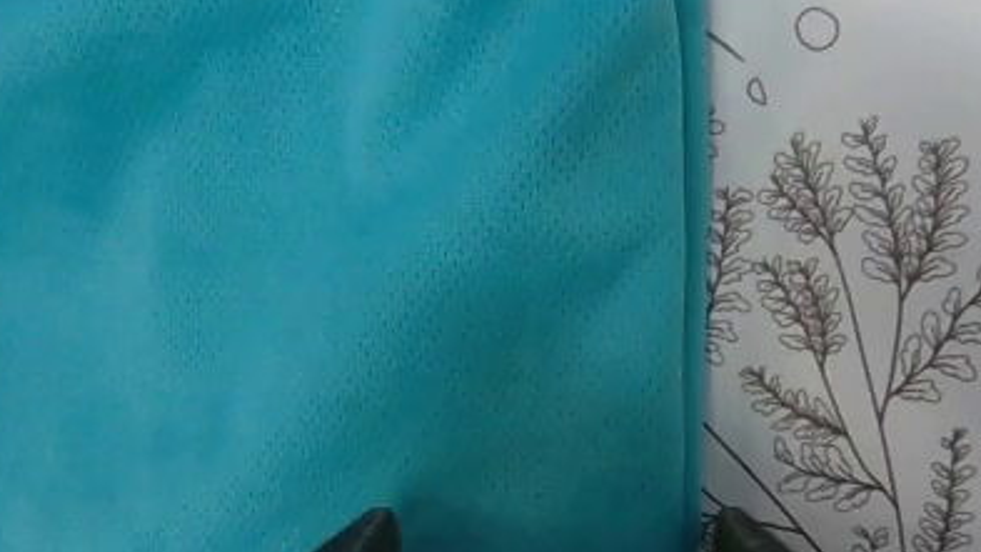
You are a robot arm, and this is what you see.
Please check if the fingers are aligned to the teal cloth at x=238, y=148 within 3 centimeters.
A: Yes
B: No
B
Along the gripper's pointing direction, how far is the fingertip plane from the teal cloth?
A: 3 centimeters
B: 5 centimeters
B
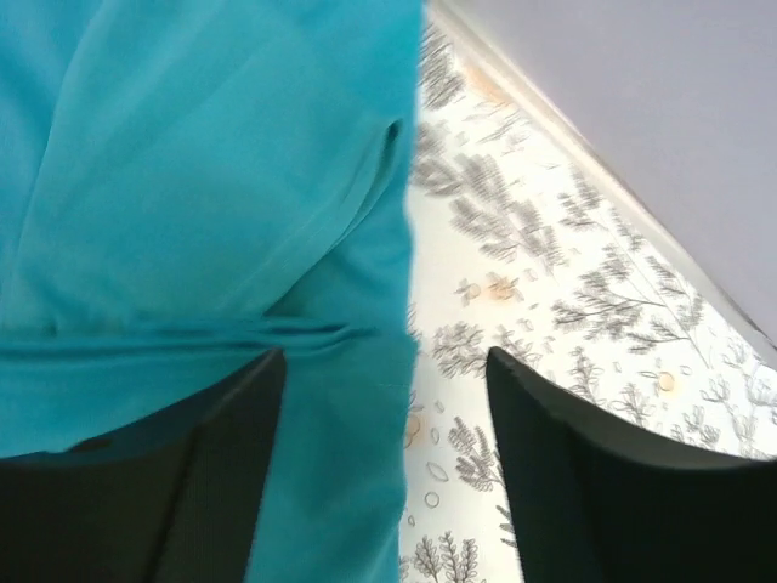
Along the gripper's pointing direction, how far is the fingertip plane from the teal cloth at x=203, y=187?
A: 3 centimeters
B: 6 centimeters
B
